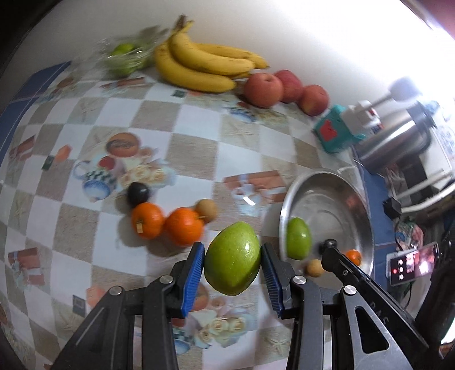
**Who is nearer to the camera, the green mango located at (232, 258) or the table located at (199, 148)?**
green mango

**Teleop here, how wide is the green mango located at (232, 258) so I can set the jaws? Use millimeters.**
46

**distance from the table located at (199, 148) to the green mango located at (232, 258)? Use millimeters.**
166

